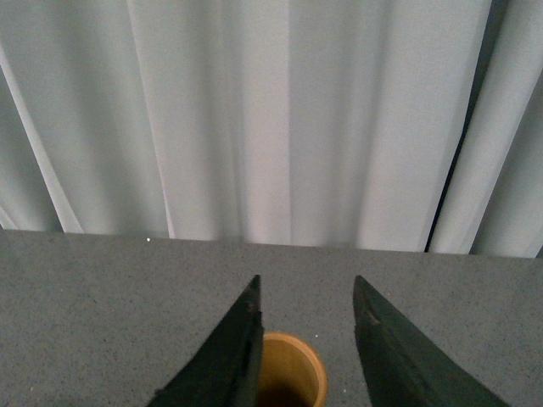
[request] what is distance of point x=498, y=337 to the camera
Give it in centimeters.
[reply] approx. 42.5 centimeters
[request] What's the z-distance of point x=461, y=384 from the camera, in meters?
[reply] approx. 0.061 meters
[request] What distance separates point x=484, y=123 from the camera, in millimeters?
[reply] approx. 451 millimeters
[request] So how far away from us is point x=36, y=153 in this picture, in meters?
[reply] approx. 0.513 meters
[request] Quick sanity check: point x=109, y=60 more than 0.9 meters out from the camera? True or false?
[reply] false
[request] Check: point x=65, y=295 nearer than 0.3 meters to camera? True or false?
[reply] false
